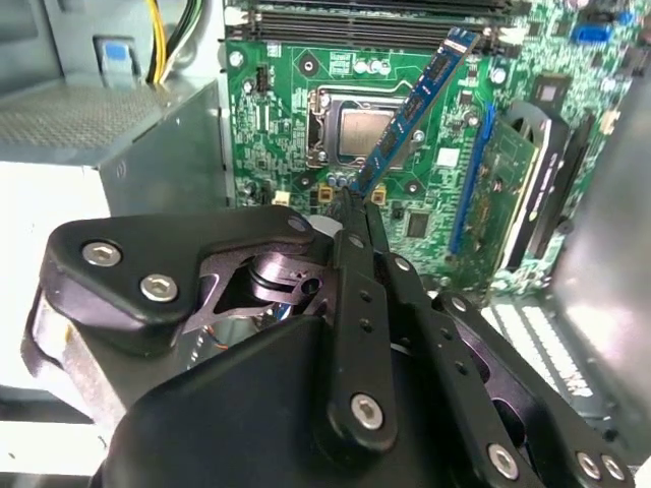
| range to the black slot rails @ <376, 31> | 22.8 cm |
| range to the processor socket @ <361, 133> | 25.6 cm |
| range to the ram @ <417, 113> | 17.2 cm |
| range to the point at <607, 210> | 26.0 cm |
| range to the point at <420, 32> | 22.8 cm |
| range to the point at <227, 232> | 9.8 cm |
